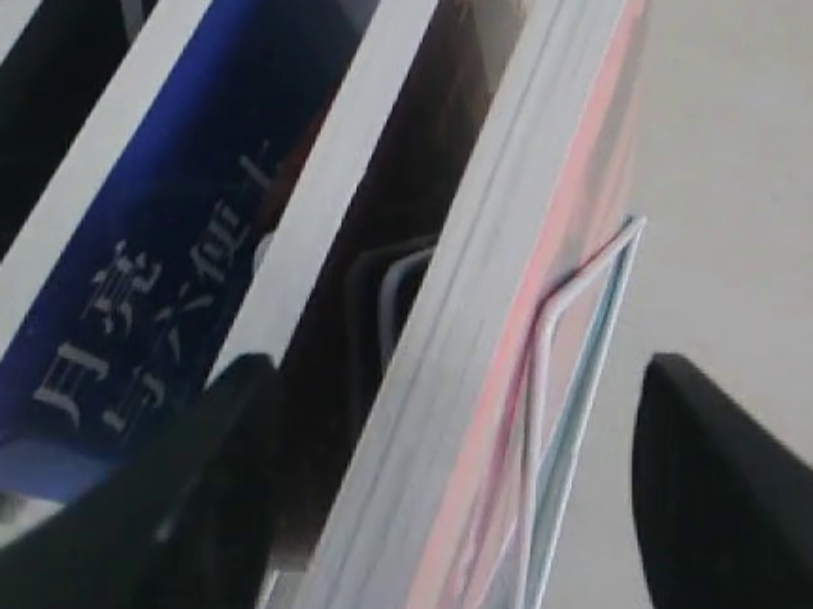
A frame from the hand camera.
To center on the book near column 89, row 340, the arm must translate left.
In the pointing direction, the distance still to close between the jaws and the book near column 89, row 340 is 56 millimetres.
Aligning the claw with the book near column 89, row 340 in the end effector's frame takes 71 millimetres left and 20 millimetres down.
